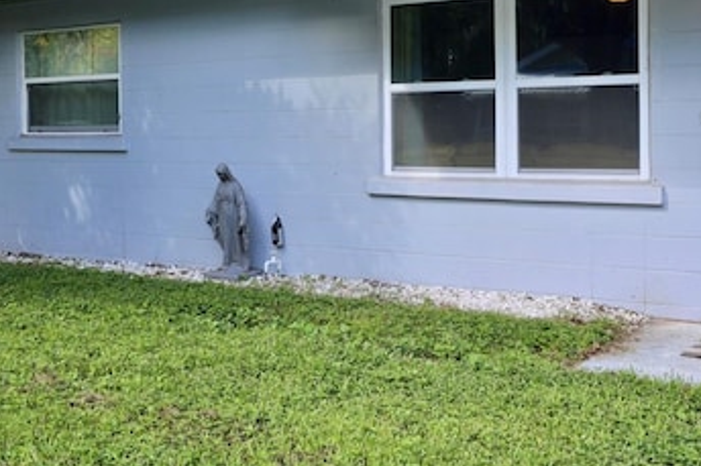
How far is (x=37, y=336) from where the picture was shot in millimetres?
4661

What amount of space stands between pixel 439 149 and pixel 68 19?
376cm

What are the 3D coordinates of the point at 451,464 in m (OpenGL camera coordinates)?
(0.34, -0.77, -2.92)

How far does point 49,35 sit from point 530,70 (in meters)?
4.57

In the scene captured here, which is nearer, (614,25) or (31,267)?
(614,25)

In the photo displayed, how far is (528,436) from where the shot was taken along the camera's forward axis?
316cm

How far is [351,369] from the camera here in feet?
13.2

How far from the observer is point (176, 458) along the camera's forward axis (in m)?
3.00

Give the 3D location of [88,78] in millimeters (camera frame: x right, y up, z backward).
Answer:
(-2343, 1387, -7398)

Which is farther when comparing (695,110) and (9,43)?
(9,43)

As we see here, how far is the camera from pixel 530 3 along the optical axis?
5403mm

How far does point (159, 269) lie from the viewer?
7019 millimetres

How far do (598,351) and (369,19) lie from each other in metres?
2.87

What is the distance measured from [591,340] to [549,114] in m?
1.62

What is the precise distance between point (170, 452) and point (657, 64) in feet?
11.9

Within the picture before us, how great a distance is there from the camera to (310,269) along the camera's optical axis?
6448 mm

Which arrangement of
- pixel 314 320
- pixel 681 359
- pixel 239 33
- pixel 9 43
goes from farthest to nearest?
pixel 9 43 → pixel 239 33 → pixel 314 320 → pixel 681 359

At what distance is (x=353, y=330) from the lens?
4762mm

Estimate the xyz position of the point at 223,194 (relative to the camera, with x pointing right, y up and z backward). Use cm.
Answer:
(-100, 31, -655)

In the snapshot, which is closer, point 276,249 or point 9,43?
point 276,249

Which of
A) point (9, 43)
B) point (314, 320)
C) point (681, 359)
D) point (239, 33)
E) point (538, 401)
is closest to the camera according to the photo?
point (538, 401)

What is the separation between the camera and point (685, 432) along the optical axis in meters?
3.17

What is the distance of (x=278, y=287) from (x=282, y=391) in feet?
8.05
